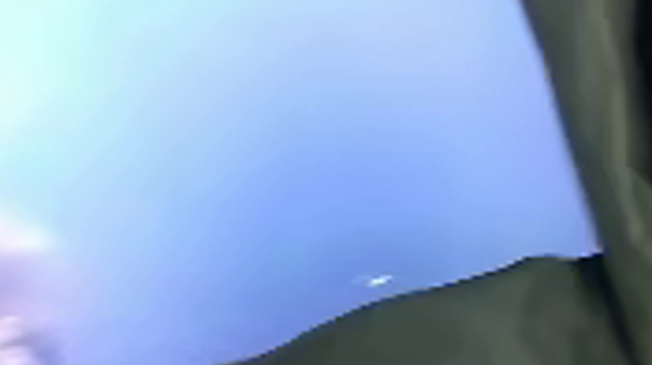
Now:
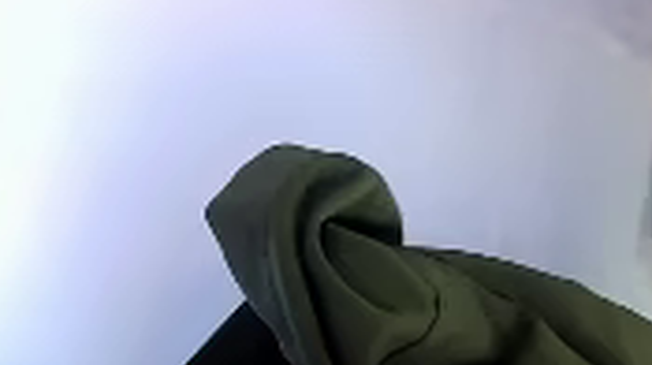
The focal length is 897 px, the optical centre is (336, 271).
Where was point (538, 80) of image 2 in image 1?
out of view
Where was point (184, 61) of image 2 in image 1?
out of view
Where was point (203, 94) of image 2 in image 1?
out of view
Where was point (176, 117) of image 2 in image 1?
out of view
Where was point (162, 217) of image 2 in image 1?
out of view
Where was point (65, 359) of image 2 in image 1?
out of view
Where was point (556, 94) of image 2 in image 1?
out of view
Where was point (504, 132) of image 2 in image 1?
out of view
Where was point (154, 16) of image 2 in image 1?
out of view
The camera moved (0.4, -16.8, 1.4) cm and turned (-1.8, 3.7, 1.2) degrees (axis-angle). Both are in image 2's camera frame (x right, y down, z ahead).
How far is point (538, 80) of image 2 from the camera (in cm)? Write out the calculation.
Match in image 1: out of view, so can't triangulate
Estimated depth ≈ 34.3 cm
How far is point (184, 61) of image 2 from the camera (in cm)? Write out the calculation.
Match in image 1: out of view, so can't triangulate
Estimated depth ≈ 24.0 cm
